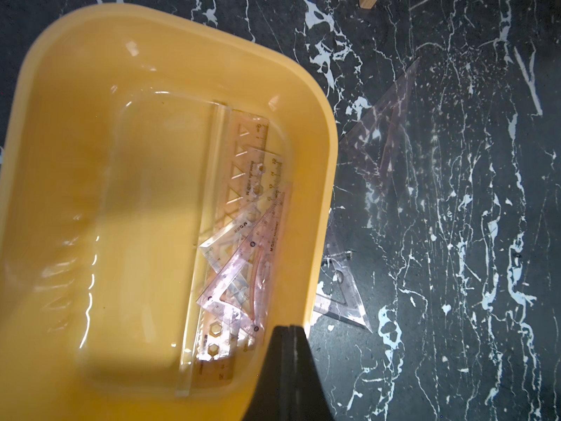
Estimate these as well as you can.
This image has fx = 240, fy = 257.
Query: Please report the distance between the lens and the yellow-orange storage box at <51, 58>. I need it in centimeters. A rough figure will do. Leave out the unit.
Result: 12
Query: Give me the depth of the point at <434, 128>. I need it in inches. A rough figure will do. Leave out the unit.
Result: 9
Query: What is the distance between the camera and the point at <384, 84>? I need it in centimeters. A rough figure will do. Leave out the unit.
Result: 22
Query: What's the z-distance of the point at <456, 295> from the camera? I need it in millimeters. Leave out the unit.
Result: 244
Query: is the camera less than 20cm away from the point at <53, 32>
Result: Yes.
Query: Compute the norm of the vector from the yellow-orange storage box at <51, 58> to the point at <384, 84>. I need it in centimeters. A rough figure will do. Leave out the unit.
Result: 24
